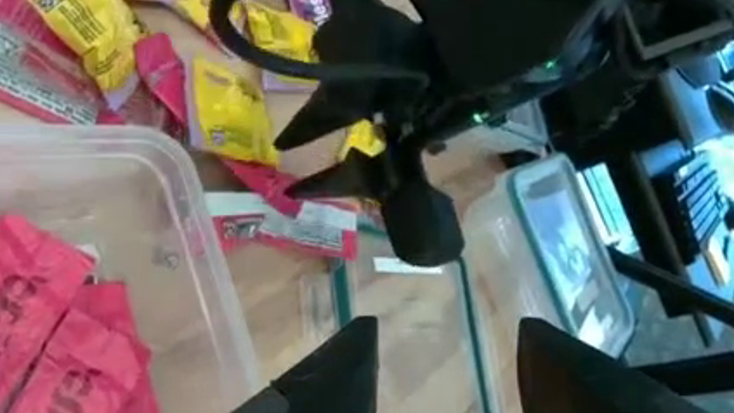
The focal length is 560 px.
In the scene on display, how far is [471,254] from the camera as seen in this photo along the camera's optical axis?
1.942ft

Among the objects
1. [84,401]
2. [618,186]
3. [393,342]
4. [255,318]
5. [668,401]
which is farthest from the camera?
[618,186]

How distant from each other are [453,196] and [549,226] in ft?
0.343

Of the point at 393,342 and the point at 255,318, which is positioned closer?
the point at 255,318

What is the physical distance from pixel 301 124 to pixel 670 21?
0.220 metres

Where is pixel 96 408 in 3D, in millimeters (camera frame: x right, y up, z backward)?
(-135, -101, -276)

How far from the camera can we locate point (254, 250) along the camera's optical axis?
40.0cm

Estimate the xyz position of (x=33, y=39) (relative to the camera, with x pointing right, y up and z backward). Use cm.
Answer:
(-19.3, 9.7, -33.4)

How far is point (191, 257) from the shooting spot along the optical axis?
1.187 feet

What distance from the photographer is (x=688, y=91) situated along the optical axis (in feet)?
3.306

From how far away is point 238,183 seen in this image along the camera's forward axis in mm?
412

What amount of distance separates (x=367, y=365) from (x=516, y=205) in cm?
49.8

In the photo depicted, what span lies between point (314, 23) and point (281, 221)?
0.632ft

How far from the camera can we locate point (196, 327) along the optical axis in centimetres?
34.6

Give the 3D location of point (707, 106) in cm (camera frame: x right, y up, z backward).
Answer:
(66.3, 19.4, -108.7)

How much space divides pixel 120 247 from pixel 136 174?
0.162ft

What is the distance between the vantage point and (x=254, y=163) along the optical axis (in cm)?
41.2

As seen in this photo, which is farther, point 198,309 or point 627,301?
point 627,301

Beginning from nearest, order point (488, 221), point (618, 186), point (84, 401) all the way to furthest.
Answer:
point (84, 401) < point (488, 221) < point (618, 186)

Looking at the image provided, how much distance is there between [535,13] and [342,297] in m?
0.270

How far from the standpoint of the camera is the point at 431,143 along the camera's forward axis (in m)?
0.329

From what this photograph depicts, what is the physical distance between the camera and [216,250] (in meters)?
0.376
